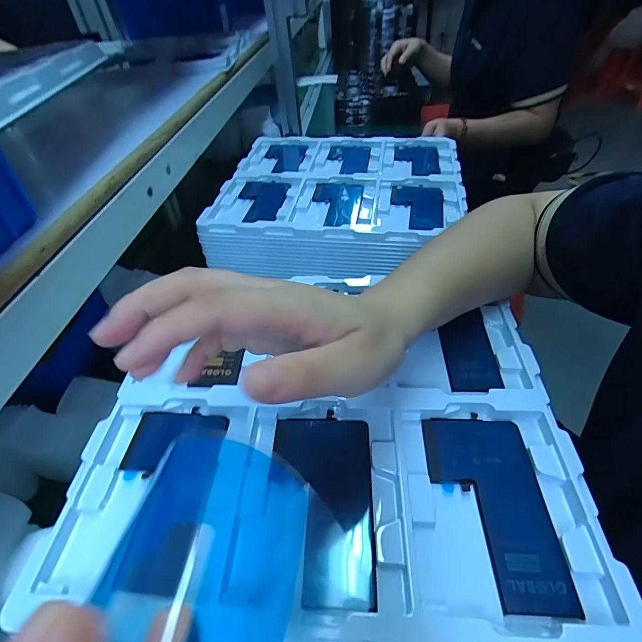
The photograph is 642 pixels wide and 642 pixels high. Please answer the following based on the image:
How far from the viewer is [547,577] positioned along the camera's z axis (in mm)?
202

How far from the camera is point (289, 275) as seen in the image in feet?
1.583

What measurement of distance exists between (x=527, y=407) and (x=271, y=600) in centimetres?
20.2

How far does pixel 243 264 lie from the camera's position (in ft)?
1.584

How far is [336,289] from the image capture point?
376mm

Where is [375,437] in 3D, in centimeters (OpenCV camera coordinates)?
(3.8, 8.1, 26.7)

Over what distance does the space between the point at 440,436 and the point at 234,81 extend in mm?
612

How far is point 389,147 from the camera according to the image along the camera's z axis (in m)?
0.607

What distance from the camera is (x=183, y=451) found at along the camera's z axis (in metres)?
0.267

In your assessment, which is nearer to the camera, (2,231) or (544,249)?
(2,231)

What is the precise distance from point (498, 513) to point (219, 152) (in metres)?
0.935

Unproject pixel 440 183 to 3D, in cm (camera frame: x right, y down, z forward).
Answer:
(15.7, -18.1, 50.5)

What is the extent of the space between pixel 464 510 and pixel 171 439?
199 mm

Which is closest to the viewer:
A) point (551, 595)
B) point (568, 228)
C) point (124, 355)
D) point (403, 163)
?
point (124, 355)

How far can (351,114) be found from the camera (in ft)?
3.348

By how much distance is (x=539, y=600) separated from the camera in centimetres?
19.6

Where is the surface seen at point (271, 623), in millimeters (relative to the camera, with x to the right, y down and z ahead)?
(-25, 153, 193)

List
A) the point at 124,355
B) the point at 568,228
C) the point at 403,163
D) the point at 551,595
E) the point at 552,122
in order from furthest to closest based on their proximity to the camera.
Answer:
1. the point at 552,122
2. the point at 403,163
3. the point at 568,228
4. the point at 551,595
5. the point at 124,355

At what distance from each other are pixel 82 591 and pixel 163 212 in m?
1.054

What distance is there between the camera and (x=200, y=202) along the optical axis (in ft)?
3.505

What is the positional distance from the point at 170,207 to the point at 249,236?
754 millimetres

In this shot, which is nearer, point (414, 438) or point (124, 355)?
point (124, 355)

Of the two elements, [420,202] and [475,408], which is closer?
[475,408]
